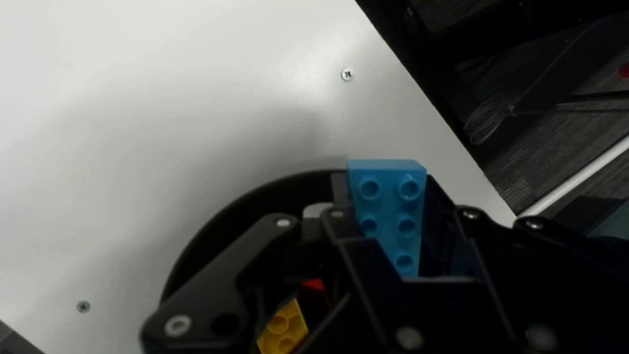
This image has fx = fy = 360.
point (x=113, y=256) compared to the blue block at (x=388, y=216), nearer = blue block at (x=388, y=216)
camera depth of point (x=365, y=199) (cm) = 16.0
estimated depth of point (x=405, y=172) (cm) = 16.2
